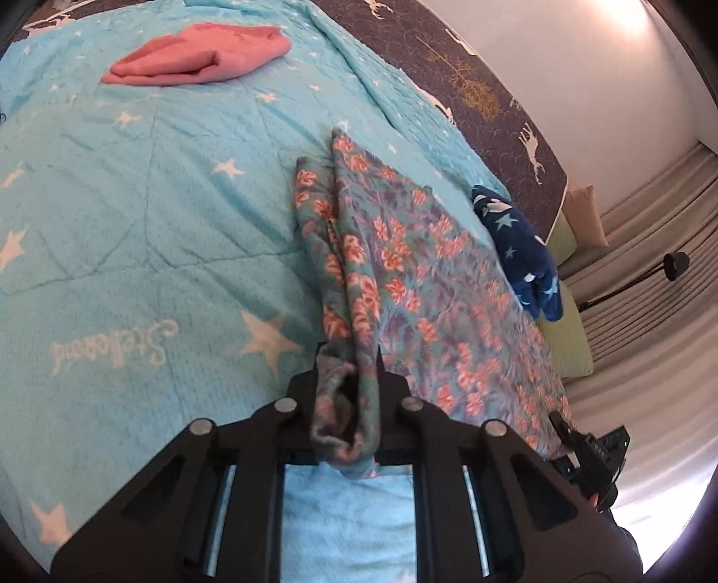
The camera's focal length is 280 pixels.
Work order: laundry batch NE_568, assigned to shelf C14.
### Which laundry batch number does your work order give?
The work order gives laundry batch NE_568.

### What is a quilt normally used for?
Keeping warm in bed

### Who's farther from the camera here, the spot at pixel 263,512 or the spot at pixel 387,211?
The spot at pixel 387,211

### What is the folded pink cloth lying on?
The folded pink cloth is lying on the light blue star-print quilt.

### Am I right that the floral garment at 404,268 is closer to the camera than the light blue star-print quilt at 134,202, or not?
No

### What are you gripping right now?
I am gripping a piece of floral fabric.

